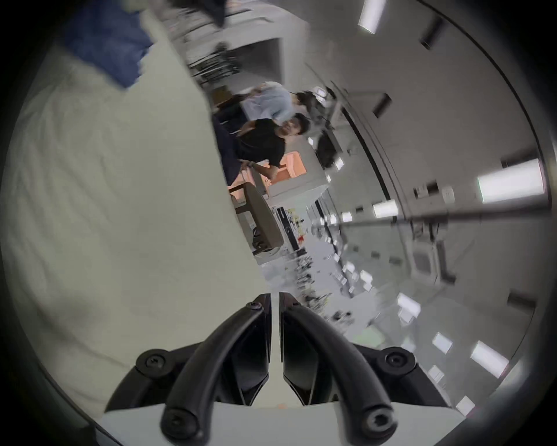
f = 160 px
Along the viewing direction, how far away is the spot at pixel (323,151)? (Unit: centimetres) Answer in a sentence. Answer: I'd say 596 cm.
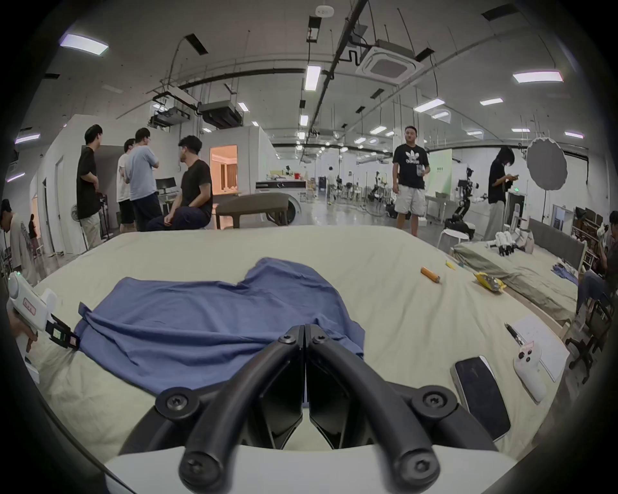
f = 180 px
Along the viewing direction, how far away is the spot at pixel (188,115)? (Unit: centimetres) Answer in a sentence. Answer: I'd say 434 cm.
